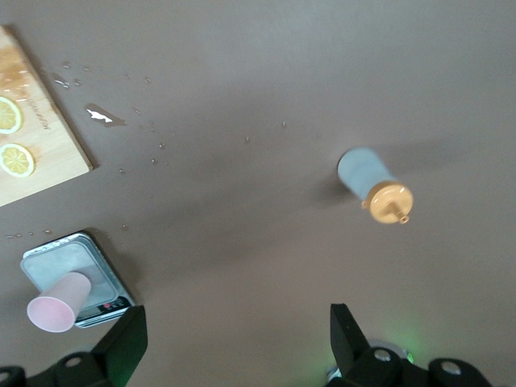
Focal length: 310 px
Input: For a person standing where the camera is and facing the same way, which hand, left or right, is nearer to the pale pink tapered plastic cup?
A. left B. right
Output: A
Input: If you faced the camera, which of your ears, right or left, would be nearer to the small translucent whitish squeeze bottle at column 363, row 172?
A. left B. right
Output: A
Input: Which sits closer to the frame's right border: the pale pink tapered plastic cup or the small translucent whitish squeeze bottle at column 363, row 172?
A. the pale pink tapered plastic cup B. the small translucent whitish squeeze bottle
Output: B
